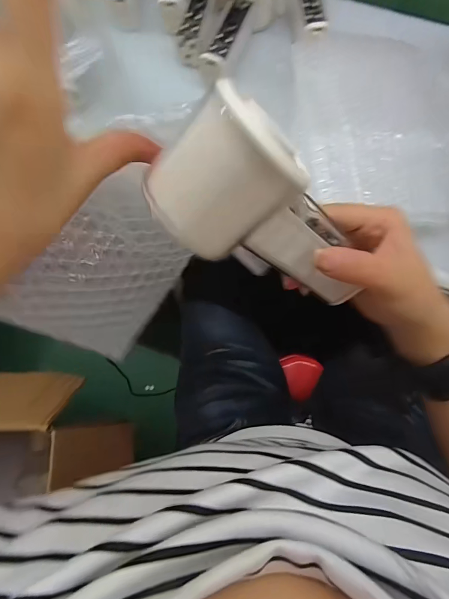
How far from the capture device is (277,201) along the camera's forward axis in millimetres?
158

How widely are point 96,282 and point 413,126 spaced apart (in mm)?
326

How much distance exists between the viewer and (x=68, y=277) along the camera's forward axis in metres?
0.213

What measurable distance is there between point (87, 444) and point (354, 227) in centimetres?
64.0

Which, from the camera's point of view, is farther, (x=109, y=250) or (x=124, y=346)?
(x=124, y=346)

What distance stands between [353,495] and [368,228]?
0.548ft

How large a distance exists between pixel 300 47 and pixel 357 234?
0.279 metres

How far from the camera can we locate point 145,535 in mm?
164

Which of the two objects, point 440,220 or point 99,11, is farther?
point 99,11

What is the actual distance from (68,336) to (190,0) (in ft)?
1.283

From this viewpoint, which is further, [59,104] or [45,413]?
[45,413]

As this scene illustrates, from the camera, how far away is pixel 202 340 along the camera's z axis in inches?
20.69

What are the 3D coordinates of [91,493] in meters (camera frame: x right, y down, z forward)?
(-0.082, 0.120, 0.214)

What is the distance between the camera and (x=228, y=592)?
0.484 feet

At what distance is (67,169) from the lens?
15.2cm

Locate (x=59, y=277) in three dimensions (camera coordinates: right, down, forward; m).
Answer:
(-0.101, -0.013, 0.211)

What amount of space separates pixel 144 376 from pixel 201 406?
60.3 centimetres

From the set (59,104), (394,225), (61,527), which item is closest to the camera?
(59,104)

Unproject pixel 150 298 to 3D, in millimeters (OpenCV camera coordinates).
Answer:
(-57, -1, 265)

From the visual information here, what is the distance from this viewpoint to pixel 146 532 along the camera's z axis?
16.5 centimetres

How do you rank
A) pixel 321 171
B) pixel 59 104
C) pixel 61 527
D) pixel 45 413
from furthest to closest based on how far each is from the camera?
pixel 45 413, pixel 321 171, pixel 61 527, pixel 59 104

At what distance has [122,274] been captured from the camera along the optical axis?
23.5cm

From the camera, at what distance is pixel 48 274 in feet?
0.682
